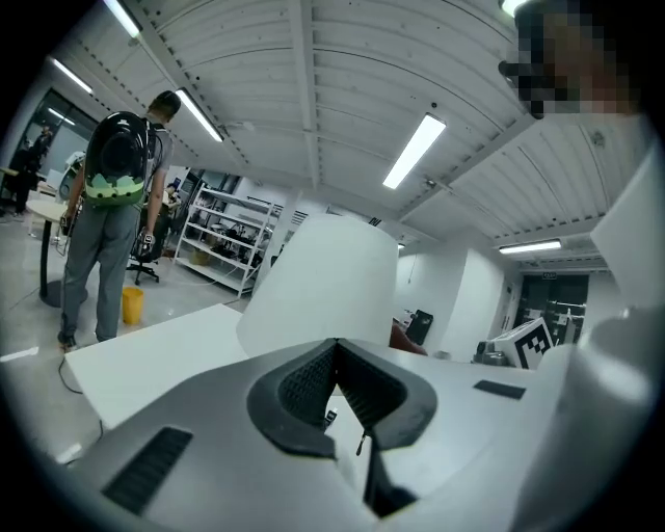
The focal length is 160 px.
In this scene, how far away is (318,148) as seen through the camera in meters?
2.225

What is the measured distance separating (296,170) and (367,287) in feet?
12.205

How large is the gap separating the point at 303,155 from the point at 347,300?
3193 millimetres

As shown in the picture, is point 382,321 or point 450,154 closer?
point 382,321

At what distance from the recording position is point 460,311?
2393mm

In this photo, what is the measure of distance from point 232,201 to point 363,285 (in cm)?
394.0

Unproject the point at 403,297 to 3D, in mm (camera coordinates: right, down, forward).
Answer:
(2002, 914, 4146)

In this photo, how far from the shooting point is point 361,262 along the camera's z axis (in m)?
0.159

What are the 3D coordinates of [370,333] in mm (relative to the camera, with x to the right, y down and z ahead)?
(39, 69, 150)

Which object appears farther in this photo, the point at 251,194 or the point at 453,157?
the point at 251,194

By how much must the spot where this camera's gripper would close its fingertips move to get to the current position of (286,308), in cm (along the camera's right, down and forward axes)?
(-5.3, -1.2, 3.6)

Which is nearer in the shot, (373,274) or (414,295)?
(373,274)

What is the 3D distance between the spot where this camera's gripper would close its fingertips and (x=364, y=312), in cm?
4.7

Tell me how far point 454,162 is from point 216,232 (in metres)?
4.325

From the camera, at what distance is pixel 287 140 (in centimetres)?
221.7

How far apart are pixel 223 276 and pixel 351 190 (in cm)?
330.7

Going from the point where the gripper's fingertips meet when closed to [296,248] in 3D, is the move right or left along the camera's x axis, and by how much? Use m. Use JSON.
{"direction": "left", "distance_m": 0.048}

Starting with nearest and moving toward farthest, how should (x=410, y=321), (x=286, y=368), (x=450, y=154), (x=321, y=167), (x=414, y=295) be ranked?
(x=286, y=368)
(x=450, y=154)
(x=321, y=167)
(x=410, y=321)
(x=414, y=295)

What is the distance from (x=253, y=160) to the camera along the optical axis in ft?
9.950

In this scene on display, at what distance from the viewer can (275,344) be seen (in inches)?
5.57

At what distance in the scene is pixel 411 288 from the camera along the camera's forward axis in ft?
12.882

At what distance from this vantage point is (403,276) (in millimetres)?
4530

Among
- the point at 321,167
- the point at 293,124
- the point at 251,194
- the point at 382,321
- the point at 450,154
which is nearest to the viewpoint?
the point at 382,321

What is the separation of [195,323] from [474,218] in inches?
148.73

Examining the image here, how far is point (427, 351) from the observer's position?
2568mm

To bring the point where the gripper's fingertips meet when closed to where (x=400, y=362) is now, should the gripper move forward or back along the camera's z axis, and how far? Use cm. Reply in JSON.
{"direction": "back", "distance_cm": 3.3}

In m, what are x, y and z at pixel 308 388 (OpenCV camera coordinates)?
(-0.014, 0.071, 0.076)
